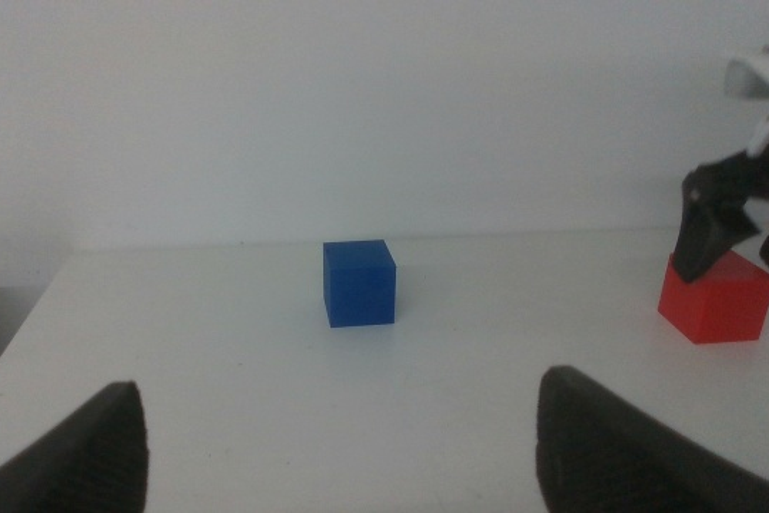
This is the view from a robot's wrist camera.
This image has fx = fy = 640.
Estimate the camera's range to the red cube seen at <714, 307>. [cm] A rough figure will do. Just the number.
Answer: 46
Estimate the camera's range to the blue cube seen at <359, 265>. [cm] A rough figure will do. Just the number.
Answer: 49
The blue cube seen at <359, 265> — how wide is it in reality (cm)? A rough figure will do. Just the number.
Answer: 5
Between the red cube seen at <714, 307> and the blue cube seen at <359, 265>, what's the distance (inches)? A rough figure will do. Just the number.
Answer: 10
